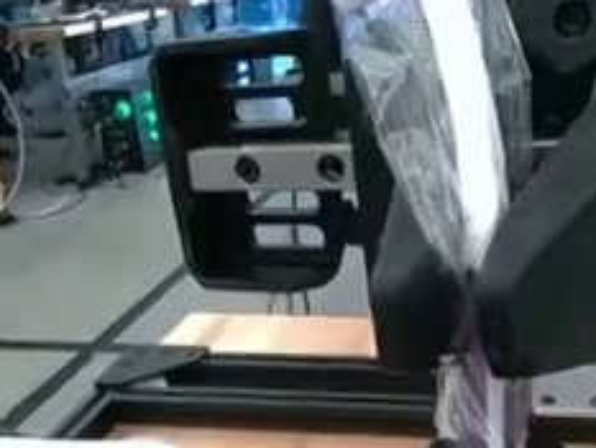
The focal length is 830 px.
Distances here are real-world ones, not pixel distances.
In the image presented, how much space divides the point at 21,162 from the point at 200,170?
4665mm

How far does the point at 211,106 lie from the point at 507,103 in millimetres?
97

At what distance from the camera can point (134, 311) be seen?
294.8cm

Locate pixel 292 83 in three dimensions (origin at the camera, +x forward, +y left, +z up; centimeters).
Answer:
(18.3, 0.0, 2.9)

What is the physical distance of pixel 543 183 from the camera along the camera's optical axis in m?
0.100

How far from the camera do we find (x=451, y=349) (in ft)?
0.299

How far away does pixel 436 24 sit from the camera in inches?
4.13

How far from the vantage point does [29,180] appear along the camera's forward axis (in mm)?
4668

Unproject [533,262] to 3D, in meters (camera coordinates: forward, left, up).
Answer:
(0.088, -0.026, -0.004)

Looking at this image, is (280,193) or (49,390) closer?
(280,193)

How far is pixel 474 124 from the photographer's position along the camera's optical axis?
0.336 feet

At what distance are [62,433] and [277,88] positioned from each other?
39.8cm

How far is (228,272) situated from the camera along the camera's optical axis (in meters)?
0.197

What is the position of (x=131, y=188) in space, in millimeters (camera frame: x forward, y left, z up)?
(4522, 844, 172)

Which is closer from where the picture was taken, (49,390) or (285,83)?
(285,83)

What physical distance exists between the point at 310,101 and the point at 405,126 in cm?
7.8

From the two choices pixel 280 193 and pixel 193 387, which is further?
pixel 193 387

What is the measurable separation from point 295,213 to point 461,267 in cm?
10.0

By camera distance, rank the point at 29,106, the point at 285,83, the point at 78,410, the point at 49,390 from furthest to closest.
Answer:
the point at 29,106, the point at 49,390, the point at 78,410, the point at 285,83

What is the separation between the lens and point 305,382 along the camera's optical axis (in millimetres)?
571

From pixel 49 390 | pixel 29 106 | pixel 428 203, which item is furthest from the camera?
pixel 29 106

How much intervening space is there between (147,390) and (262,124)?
41.8 cm

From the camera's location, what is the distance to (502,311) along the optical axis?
3.33 inches
